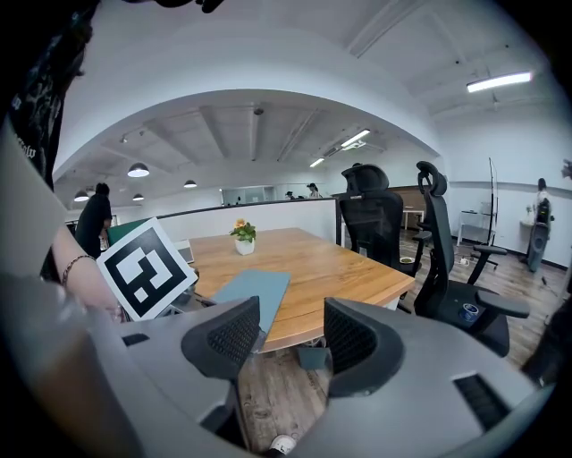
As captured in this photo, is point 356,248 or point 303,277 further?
point 356,248

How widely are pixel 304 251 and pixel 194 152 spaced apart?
5.75 metres

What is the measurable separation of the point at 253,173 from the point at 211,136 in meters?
2.25

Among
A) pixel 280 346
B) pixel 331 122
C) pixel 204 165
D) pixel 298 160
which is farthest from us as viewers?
pixel 298 160

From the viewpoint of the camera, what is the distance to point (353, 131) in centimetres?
345.2

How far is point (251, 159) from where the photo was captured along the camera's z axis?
5.18 meters

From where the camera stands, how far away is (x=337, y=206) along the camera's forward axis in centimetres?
130.4

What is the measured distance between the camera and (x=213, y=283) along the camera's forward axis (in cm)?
34.5

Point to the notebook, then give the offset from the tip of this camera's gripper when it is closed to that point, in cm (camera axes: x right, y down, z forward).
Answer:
(250, 291), offset (-8.5, 9.1, 19.6)

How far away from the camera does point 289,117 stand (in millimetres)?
3168

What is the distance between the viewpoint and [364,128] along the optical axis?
315.7cm

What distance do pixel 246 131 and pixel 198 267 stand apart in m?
4.69

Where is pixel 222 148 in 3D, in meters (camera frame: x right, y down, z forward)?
(-2.435, -3.048, 4.245)

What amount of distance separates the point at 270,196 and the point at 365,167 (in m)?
5.29

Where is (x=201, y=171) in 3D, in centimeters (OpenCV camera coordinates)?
(-357.2, -245.9, 469.2)

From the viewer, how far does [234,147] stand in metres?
4.41

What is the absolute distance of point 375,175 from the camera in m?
0.67

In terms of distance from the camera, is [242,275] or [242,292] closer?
[242,292]
